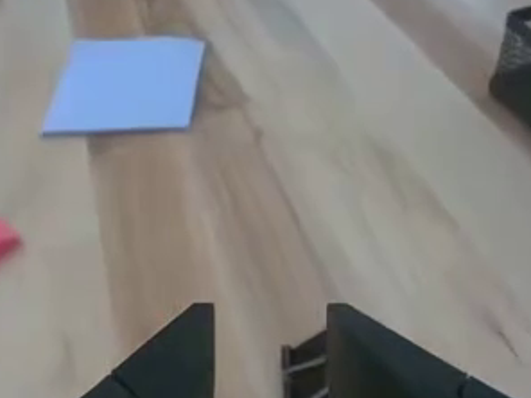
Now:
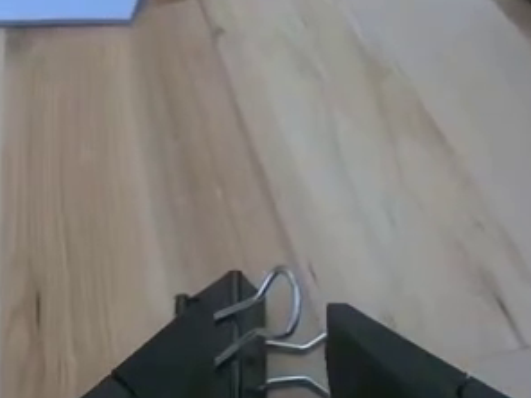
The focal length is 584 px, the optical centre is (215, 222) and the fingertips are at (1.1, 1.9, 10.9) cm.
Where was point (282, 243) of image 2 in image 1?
[333, 299]
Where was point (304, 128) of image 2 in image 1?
[338, 209]
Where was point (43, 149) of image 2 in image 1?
[134, 233]
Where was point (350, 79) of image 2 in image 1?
[369, 169]
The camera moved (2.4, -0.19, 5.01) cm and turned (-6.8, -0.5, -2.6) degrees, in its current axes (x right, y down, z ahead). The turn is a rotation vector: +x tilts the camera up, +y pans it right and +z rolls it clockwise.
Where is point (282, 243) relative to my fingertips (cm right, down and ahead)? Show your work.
Same point in image 1: (333, 299)
Lens distortion: small
Without the rotation = (333, 299) rotated by (6.8, 0.5, 2.6) degrees = (335, 235)
Disparity in x = 335 - 282 = 53 px
Pixels from centre = 335 - 215 = 120 px
Depth = (focal length · move right - pixels from centre · move ahead) / disparity = (584 · 2.4 - 120 · 5.01) / 53 = (1401.6 - 601.2) / 53 = 800.4 / 53 = 15.1 cm
Right of the camera = (x - centre x) · depth / focal length = (282 - 215) · 15.1 / 584 = 1.7 cm
Down from the camera = (y - centre y) · depth / focal length = (243 - 222) · 15.1 / 584 = 0.5 cm
Offset = (right, down, depth) - fingertips = (1.7, 0.5, 15.1) - (1.1, 1.9, 10.9) = (0.6, -1.4, 4.2) cm
Between the fingers? no
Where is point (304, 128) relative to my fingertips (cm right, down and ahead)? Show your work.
Same point in image 1: (338, 209)
Lens distortion: small
Without the rotation = (338, 209) rotated by (6.8, 0.5, 2.6) degrees = (347, 145)
Disparity in x = 347 - 304 = 43 px
Pixels from centre = 347 - 215 = 132 px
Depth = (focal length · move right - pixels from centre · move ahead) / disparity = (584 · 2.4 - 132 · 5.01) / 43 = (1401.6 - 661.32) / 43 = 740.28 / 43 = 17.2 cm
Right of the camera = (x - centre x) · depth / focal length = (304 - 215) · 17.2 / 584 = 2.6 cm
Down from the camera = (y - centre y) · depth / focal length = (128 - 222) · 17.2 / 584 = -2.8 cm
Offset = (right, down, depth) - fingertips = (2.6, -2.8, 17.2) - (1.1, 1.9, 10.9) = (1.5, -4.7, 6.3) cm
Between the fingers? no
